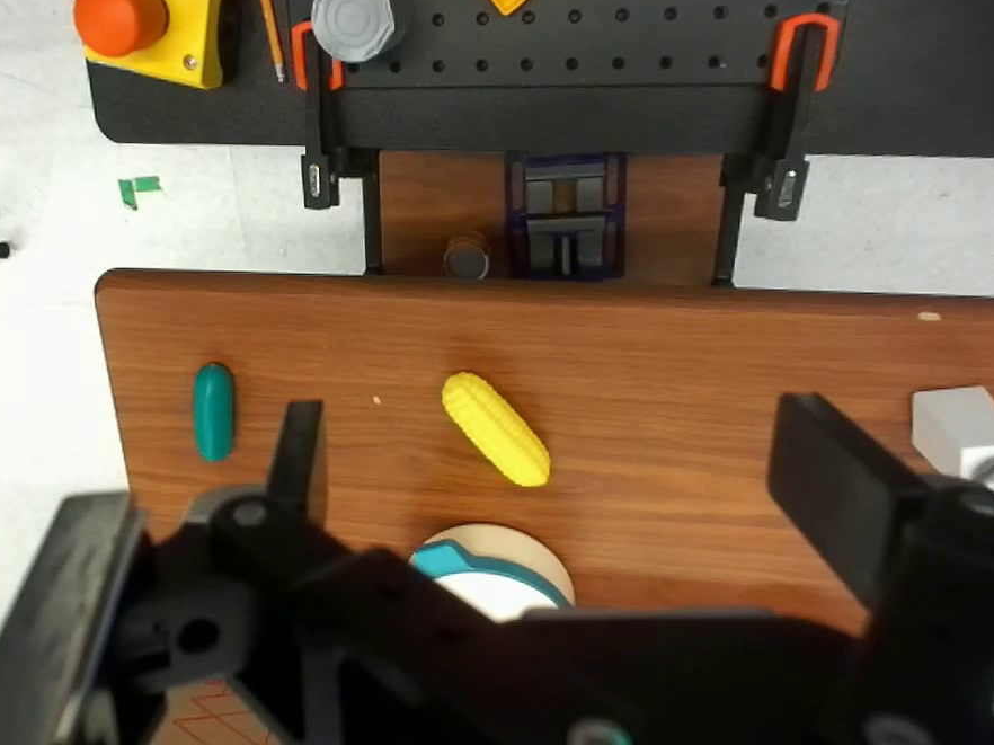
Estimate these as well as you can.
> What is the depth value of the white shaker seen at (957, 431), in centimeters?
roughly 44.3 cm
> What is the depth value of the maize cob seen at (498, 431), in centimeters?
roughly 50.0 cm
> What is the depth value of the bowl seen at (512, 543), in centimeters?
roughly 55.3 cm
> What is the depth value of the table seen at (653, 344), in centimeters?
roughly 49.8 cm
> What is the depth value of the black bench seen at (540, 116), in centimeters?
roughly 50.0 cm
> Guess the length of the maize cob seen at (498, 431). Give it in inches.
roughly 3.6 in
